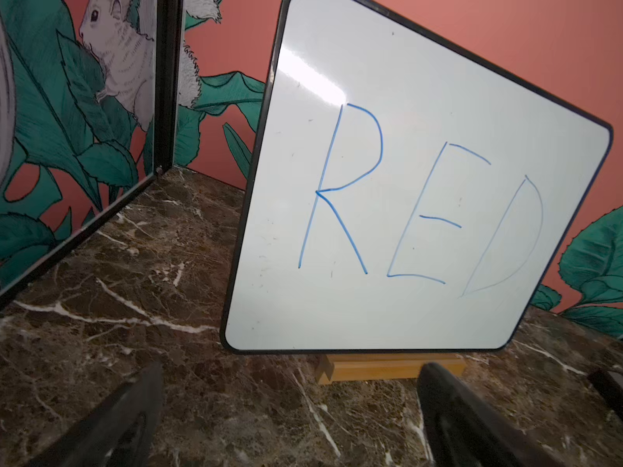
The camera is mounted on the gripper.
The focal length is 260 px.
Could you work out the distance between the wooden stand at (384, 366) and the whiteboard at (403, 202)?
a. 6.7 inches b. 14.3 inches c. 30.7 inches
a. 6.7 inches
Could you work out the distance between the surface at (485, 383) and the surface at (585, 208)?
a. 16.5 inches b. 3.9 inches c. 1.9 inches d. 8.0 inches
a. 16.5 inches
Could you work out the distance between the surface at (0, 100) and the surface at (436, 382)?
a. 29.0 inches b. 15.3 inches
b. 15.3 inches
Could you work out the distance between the surface at (483, 205) and the surface at (264, 185)?
a. 9.6 inches b. 19.6 inches
a. 9.6 inches
Find how much deeper the surface at (483, 205) is than the whiteboard at (403, 202) in this image.
a. 1.6 inches b. 2.5 inches
a. 1.6 inches
Please report the distance between the lens and the surface at (436, 382).
a. 0.8 inches b. 1.7 inches c. 3.5 inches d. 0.4 inches
c. 3.5 inches
camera to the wooden stand at (384, 366) distance pls
a. 24.1 inches b. 11.9 inches c. 49.0 inches
b. 11.9 inches
How far is the surface at (0, 100) from me, looking through this camera?
a. 8.4 inches b. 4.4 inches c. 16.1 inches d. 2.3 inches
a. 8.4 inches
